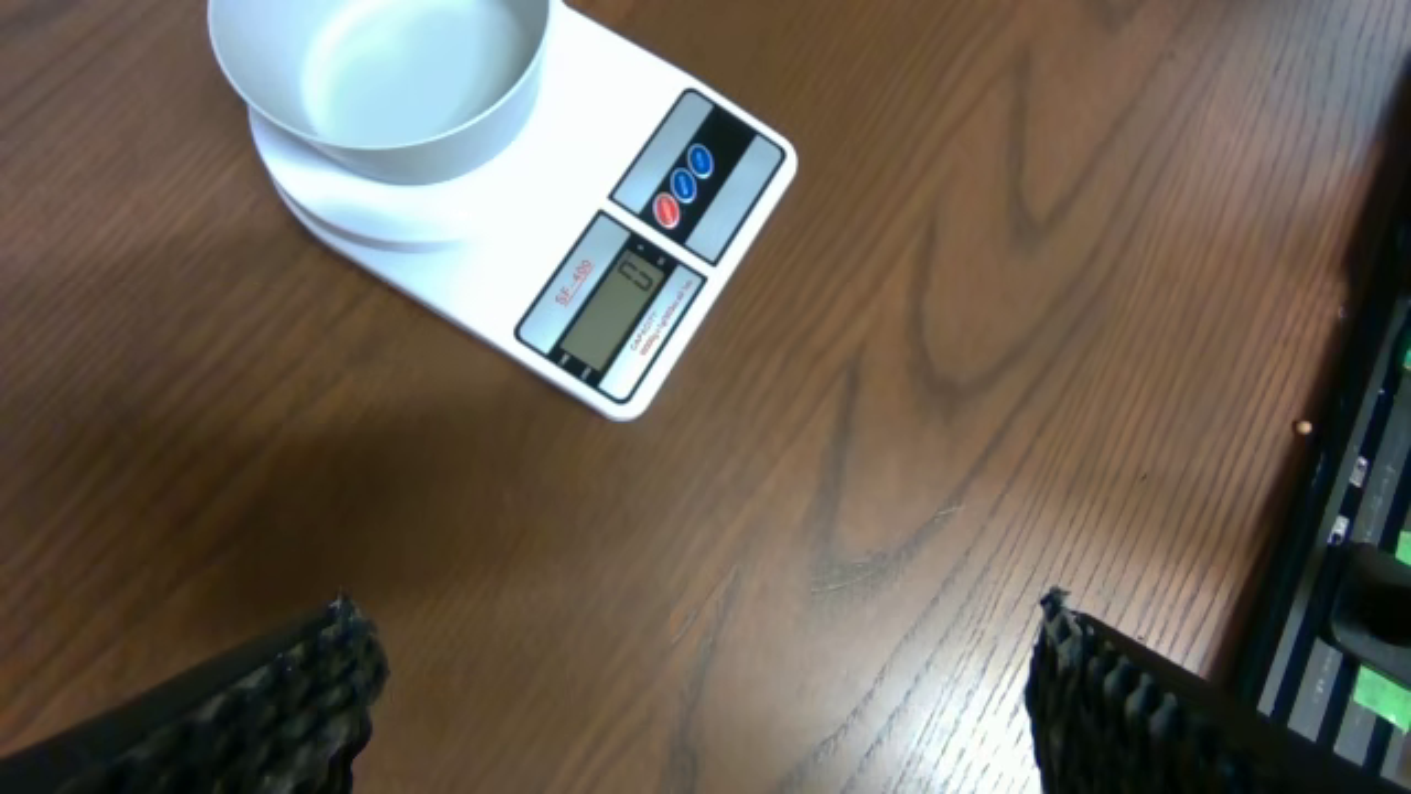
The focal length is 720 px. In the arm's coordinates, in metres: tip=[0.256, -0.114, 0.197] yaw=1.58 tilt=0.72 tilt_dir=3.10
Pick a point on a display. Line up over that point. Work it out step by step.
Display: pixel (625, 294)
Spot straight below the gripper: (681, 610)
Offset right in the picture ≈ -0.027 m
Offset up in the picture ≈ 0.128 m
Picture right, in the arm's axes = (cos(yaw), sin(yaw)) = (cos(1.58), sin(1.58)) = (-0.009, 1.000)
Picture up, in the arm's axes = (-sin(yaw), cos(yaw)) = (-1.000, -0.009)
Move = offset right · picture right + offset up · picture up = -0.027 · (-0.009, 1.000) + 0.128 · (-1.000, -0.009) = (-0.128, -0.028) m
Goal = tip + move = (0.256, -0.114) + (-0.128, -0.028) = (0.128, -0.142) m
Distance to move = √((-0.128)² + (-0.028)²) = 0.131 m
Lined up already (within 0.02 m)? 0.131 ≥ 0.02, so no
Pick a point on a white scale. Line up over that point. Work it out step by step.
White scale: pixel (576, 245)
Spot straight below the gripper: (681, 610)
Offset right in the picture ≈ -0.048 m
Offset up in the picture ≈ 0.148 m
Picture right, in the arm's axes = (cos(yaw), sin(yaw)) = (cos(1.58), sin(1.58)) = (-0.009, 1.000)
Picture up, in the arm's axes = (-sin(yaw), cos(yaw)) = (-1.000, -0.009)
Move = offset right · picture right + offset up · picture up = -0.048 · (-0.009, 1.000) + 0.148 · (-1.000, -0.009) = (-0.148, -0.049) m
Goal = tip + move = (0.256, -0.114) + (-0.148, -0.049) = (0.108, -0.163) m
Distance to move = √((-0.148)² + (-0.049)²) = 0.156 m
Lined up already (within 0.02 m)? 0.156 ≥ 0.02, so no
